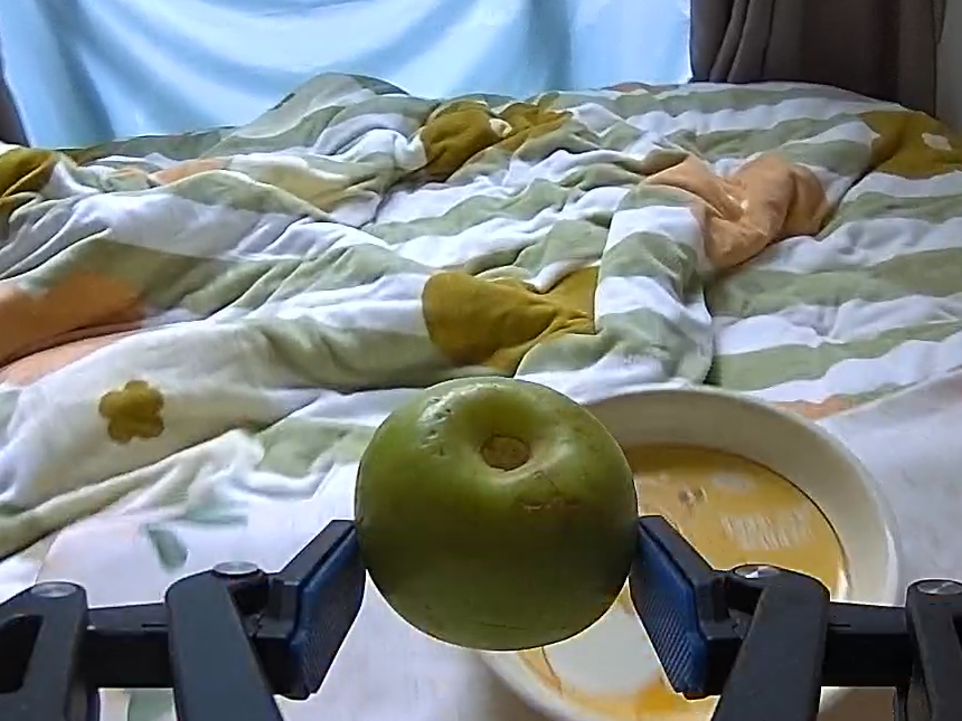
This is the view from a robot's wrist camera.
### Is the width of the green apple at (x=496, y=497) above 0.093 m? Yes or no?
No

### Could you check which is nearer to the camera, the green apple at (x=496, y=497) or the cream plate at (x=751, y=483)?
The green apple sits closer.

